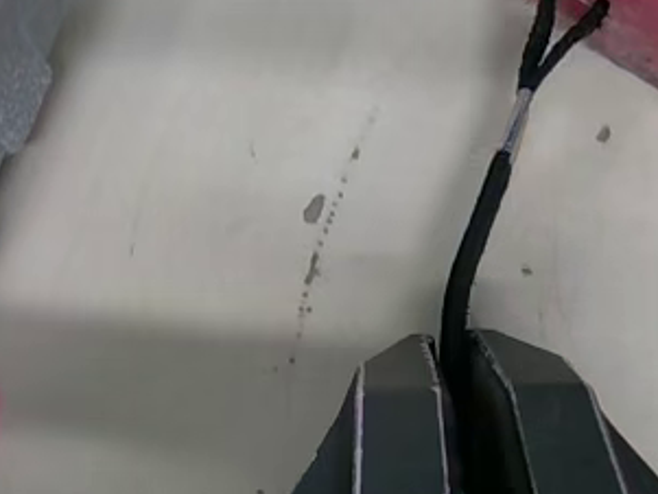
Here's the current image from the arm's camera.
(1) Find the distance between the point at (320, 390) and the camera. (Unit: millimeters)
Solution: About 100 millimeters.
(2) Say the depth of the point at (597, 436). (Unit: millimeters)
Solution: About 72 millimeters.
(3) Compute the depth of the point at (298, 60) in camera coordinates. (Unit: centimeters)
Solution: About 11.9 centimeters.
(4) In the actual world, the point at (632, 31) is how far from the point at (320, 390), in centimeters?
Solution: About 5.7 centimeters.
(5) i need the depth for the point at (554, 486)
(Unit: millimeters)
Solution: About 65 millimeters.
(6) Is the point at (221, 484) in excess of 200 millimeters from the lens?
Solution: No.
